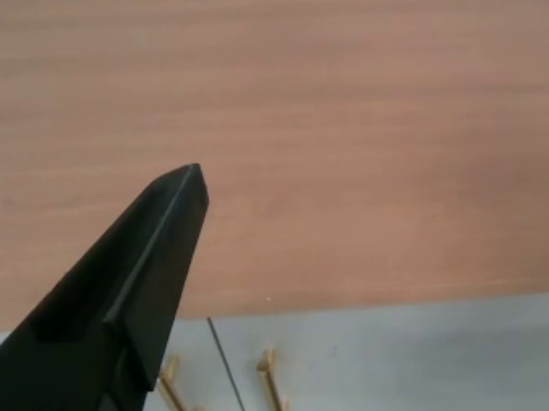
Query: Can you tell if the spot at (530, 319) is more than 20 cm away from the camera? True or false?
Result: true
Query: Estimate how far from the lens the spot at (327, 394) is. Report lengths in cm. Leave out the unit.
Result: 49.4
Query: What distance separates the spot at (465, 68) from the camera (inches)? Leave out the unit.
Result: 22.0
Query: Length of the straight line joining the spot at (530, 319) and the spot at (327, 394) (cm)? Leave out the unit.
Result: 20.1
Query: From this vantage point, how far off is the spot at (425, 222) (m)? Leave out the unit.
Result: 0.400
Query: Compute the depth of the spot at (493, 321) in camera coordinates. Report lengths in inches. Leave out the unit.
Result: 15.8
